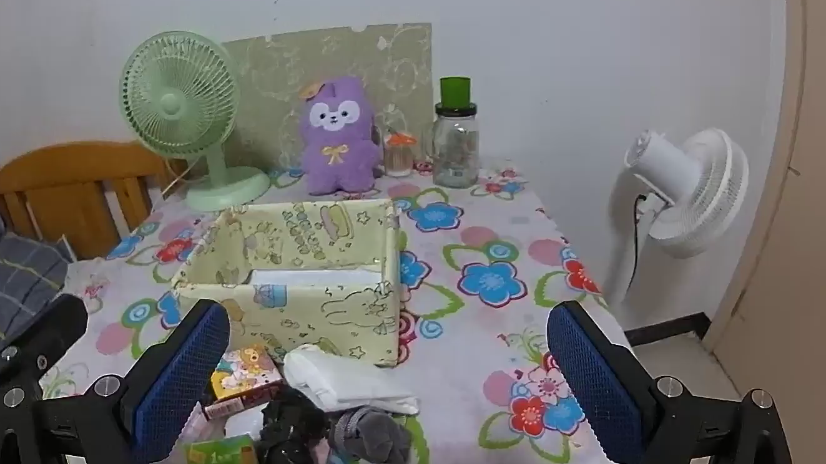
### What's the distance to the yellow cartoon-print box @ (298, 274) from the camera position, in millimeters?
439 mm

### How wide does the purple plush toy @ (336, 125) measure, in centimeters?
12.3 cm

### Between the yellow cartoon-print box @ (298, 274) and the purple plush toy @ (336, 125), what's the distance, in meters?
0.309 m

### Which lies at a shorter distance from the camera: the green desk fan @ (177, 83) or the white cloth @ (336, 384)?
the white cloth

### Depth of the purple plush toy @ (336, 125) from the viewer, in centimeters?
66.1 cm

